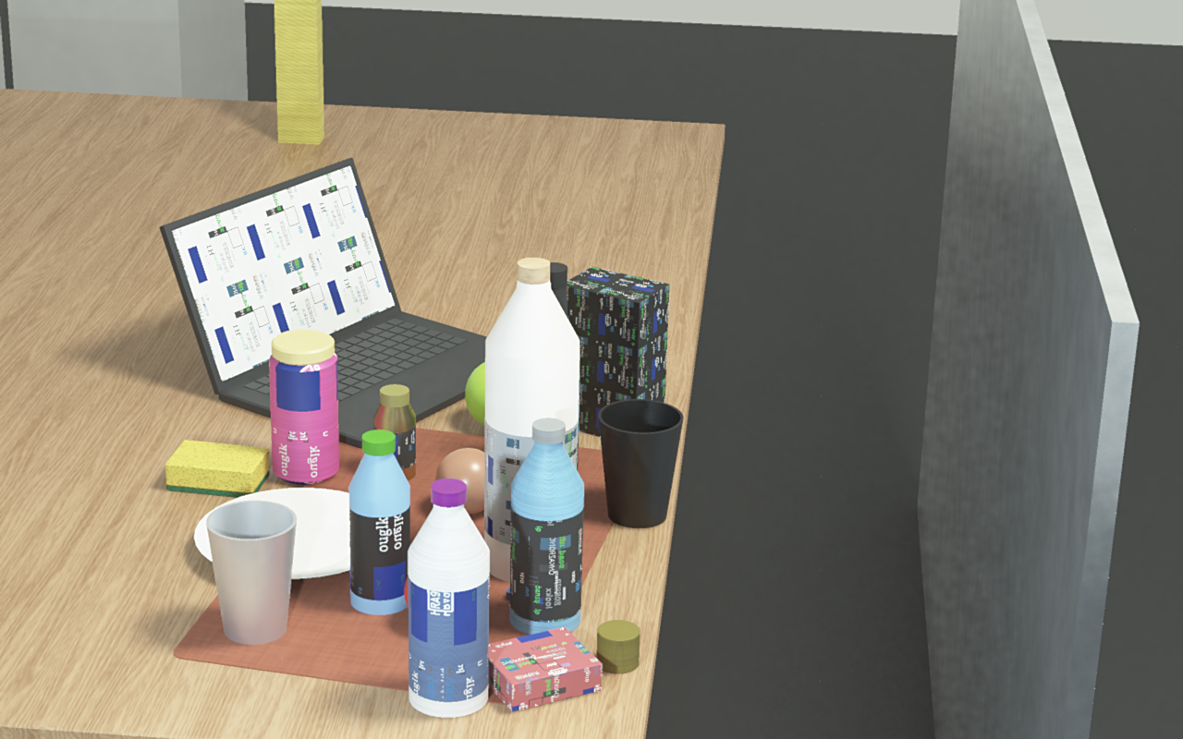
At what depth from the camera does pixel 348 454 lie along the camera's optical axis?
2546 millimetres

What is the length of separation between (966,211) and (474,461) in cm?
110.6

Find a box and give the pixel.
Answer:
(542, 669)

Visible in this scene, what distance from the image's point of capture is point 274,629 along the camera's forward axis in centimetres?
216.9

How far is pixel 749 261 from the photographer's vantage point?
4982mm

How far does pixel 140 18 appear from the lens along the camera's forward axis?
5.120 metres

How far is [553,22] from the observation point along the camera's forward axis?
22.113ft

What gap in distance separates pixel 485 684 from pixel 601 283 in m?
0.625

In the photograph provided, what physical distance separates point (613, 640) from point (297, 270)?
82.7 cm

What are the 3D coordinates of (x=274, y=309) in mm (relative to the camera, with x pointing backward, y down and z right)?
(-2742, -68, -363)

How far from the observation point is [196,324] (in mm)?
2650

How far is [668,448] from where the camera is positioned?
2368 mm

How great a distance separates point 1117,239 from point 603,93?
4.944 ft

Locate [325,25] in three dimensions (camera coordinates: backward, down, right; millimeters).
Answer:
(-6654, -957, -739)

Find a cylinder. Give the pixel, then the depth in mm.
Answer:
(618, 646), 2125 mm

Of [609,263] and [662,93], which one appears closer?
[609,263]

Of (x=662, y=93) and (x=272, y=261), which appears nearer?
(x=272, y=261)

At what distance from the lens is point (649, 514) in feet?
7.857

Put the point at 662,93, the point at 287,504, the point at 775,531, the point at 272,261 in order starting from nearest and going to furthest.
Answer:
1. the point at 287,504
2. the point at 272,261
3. the point at 775,531
4. the point at 662,93
